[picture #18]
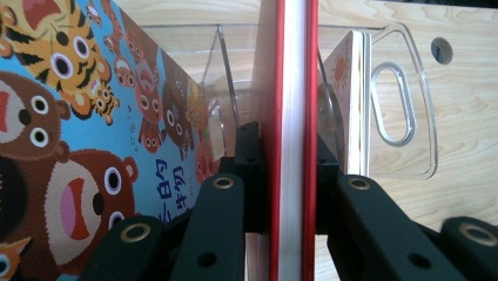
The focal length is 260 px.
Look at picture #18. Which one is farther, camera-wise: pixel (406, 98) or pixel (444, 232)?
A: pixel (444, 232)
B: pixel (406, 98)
B
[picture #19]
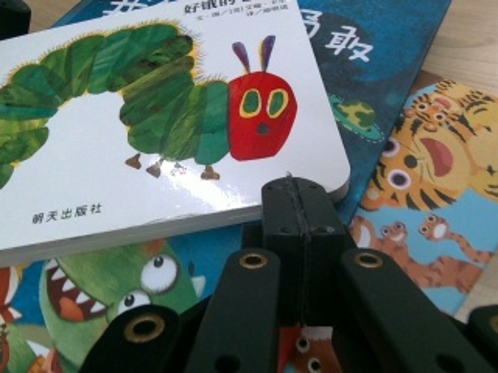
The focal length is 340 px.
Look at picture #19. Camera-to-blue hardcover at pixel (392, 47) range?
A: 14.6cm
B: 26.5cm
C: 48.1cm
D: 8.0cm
A
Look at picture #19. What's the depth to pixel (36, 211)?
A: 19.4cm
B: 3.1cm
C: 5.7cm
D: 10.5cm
D
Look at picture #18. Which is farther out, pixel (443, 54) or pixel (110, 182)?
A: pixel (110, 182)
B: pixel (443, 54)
B
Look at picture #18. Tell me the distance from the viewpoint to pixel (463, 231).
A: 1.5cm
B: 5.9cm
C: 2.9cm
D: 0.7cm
B
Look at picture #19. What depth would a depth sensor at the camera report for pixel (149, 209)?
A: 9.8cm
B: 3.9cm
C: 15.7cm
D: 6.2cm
A
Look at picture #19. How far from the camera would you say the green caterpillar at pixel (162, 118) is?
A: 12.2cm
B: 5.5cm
A
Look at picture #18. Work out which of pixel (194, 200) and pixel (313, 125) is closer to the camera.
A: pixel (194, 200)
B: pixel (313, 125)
B
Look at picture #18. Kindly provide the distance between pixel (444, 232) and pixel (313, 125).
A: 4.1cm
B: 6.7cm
A
